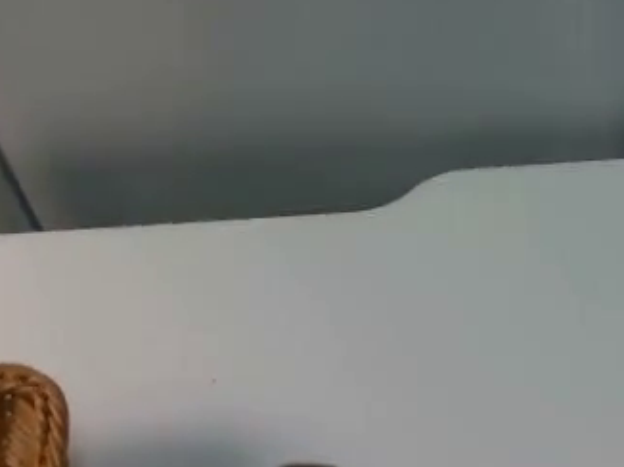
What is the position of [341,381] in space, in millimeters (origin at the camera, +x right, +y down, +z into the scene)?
(15, 76, 594)

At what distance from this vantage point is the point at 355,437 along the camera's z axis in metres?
0.568

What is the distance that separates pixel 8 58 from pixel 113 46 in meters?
0.061

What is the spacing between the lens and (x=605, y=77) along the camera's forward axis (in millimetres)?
652

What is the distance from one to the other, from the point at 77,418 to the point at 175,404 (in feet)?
0.168

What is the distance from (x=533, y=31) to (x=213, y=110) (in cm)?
19.1

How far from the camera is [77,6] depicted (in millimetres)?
639

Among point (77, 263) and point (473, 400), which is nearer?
point (473, 400)

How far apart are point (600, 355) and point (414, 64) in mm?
196

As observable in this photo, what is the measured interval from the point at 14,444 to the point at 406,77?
28.9 centimetres

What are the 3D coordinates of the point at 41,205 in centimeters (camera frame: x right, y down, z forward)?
(-17.2, -1.8, 75.7)

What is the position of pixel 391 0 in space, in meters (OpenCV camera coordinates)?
(0.043, -0.125, 0.624)

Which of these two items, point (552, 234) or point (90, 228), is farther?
point (90, 228)

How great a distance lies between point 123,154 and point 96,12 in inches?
4.13

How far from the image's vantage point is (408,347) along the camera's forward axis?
60.1 cm

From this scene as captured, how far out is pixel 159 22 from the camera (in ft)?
2.111

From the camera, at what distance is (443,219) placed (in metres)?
0.660

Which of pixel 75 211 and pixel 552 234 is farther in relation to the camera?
pixel 75 211

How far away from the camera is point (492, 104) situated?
673mm

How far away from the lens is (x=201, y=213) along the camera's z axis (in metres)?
0.753

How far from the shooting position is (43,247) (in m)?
0.706
